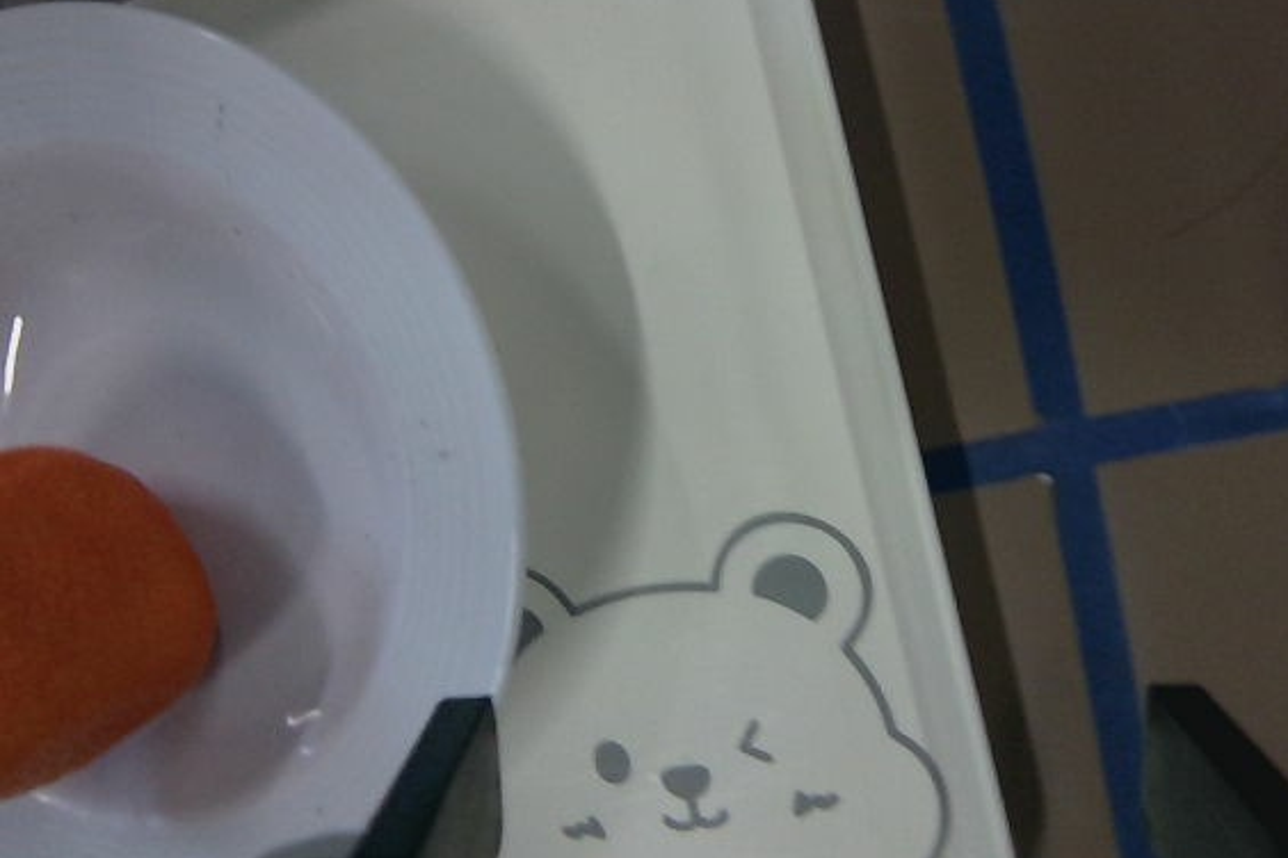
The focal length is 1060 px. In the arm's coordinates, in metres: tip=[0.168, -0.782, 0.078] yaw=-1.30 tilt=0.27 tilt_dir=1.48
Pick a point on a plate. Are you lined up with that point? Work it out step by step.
Plate: pixel (240, 320)
Where the gripper would land: (876, 593)
Gap right in the picture ≈ -0.144 m
Gap up in the picture ≈ 0.063 m
Picture right, in the arm's axes = (cos(yaw), sin(yaw)) = (cos(-1.30), sin(-1.30)) = (0.267, -0.964)
Picture up, in the arm's axes = (-sin(yaw), cos(yaw)) = (0.964, 0.267)
Move = gap right * picture right + gap up * picture up = -0.144 * (0.267, -0.964) + 0.063 * (0.964, 0.267) = (0.022, 0.156) m
Target = tip + move = (0.168, -0.782) + (0.022, 0.156) = (0.190, -0.626) m
Length of the move = sqrt(0.022^2 + 0.156^2) = 0.158 m
Lined up (within 0.02 m)? 0.158 >= 0.02, so no
